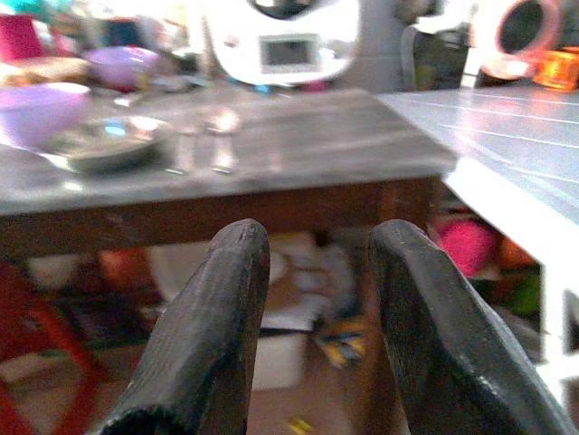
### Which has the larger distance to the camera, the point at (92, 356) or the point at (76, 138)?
point at (92, 356)

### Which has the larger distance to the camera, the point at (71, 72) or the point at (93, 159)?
point at (71, 72)

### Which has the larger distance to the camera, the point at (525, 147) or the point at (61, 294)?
point at (61, 294)

